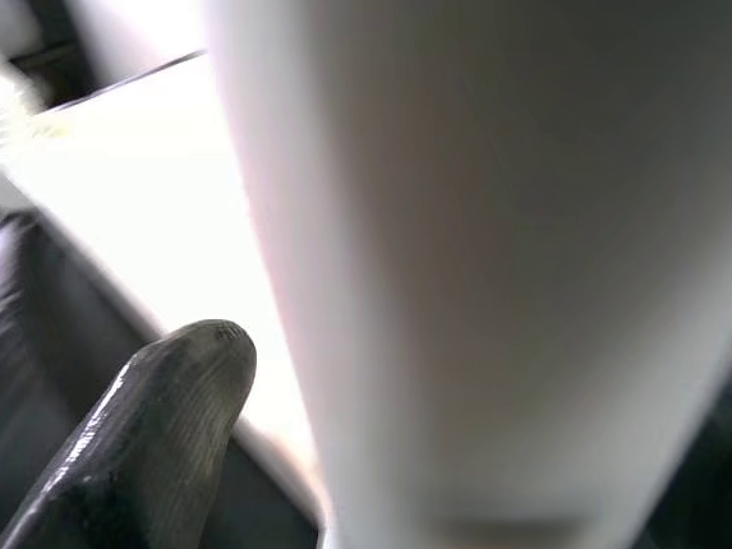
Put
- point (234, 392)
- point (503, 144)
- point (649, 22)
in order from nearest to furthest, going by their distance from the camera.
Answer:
point (649, 22) < point (503, 144) < point (234, 392)

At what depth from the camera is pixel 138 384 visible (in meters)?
0.067

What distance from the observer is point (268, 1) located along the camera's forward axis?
53 millimetres

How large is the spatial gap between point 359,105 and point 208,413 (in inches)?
1.99

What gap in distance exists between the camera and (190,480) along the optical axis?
0.220ft

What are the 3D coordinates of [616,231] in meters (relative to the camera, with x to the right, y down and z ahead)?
(0.033, -0.006, 0.068)

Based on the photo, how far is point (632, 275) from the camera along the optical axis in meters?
0.079

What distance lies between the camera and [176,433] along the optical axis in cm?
6.7

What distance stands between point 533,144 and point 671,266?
0.91 inches

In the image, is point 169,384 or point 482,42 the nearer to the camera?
point 482,42

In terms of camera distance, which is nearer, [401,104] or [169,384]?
[401,104]

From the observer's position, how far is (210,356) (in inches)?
3.23

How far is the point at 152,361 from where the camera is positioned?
0.245 feet

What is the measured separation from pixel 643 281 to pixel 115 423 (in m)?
0.077

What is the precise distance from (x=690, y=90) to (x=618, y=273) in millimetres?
42

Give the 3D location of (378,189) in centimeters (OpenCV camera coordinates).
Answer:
(0.1, -1.0, 5.9)

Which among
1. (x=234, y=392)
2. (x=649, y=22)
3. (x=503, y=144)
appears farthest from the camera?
(x=234, y=392)

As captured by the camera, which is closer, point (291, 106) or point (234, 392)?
point (291, 106)

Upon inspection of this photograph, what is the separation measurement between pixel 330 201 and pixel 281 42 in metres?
0.022

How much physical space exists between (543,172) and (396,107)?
0.090 ft

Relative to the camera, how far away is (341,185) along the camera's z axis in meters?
0.060

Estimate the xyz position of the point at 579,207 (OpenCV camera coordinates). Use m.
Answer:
(0.029, -0.009, 0.072)

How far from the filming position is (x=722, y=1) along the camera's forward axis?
3.9cm
